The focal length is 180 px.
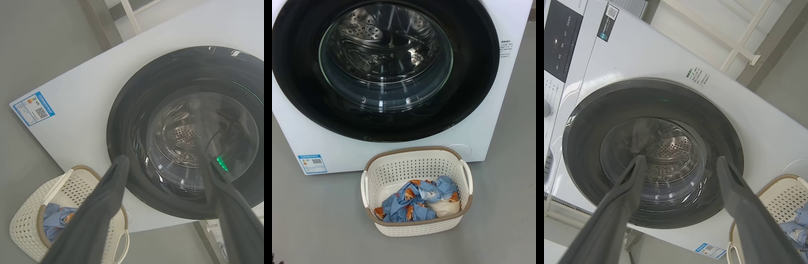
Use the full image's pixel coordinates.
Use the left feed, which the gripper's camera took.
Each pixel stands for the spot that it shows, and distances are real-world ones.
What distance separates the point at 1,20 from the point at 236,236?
0.801 metres

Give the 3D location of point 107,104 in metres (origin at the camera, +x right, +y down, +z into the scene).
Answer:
(-0.057, -0.063, 0.450)

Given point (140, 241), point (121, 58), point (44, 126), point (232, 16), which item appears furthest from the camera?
point (140, 241)

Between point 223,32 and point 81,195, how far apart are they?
0.579 metres

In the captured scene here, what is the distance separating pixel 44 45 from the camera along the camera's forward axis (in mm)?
704

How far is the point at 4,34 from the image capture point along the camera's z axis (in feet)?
1.997

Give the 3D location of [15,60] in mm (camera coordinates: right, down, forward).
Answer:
(-349, -219, 613)

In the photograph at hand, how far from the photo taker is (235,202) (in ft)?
0.231

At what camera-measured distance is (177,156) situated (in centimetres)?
53.1

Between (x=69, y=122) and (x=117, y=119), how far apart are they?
139mm

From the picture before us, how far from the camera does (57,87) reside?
45.8cm

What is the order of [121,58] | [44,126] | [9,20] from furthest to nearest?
[9,20] > [44,126] > [121,58]

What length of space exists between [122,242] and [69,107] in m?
0.435

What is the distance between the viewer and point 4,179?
0.487 m

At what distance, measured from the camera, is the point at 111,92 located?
432 mm

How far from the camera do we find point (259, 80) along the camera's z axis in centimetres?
32.5

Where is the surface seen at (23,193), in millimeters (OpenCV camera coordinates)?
(-269, 155, 514)

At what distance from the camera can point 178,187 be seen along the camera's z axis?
0.518 meters

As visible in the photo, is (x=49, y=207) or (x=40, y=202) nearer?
(x=40, y=202)

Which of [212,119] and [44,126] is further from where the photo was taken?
[44,126]

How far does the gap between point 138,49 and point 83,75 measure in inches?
5.45

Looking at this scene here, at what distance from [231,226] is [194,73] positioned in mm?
340

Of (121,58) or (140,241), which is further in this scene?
(140,241)
